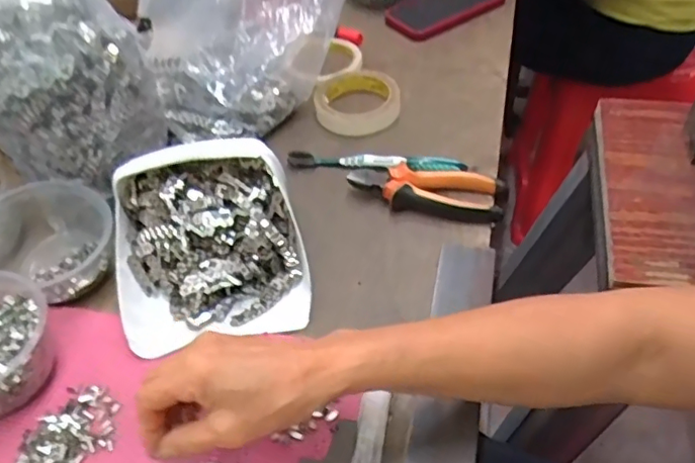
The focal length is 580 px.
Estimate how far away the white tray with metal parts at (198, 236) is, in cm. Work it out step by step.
Opposite edges: (176, 145), (176, 350)
Actual size ≈ 17.8 cm
Apparent size = 350 - 145 = 205 px
Depth = focal length × actual size / apparent size = 580 × 17.8 / 205 = 50.4 cm
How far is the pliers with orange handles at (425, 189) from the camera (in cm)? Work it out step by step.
Opposite edges: (349, 172), (504, 194)
Actual size ≈ 15.5 cm
Apparent size = √((504 - 349)² + (194 - 172)²) = 157 px
Depth = focal length × actual size / apparent size = 580 × 15.5 / 157 = 57.3 cm
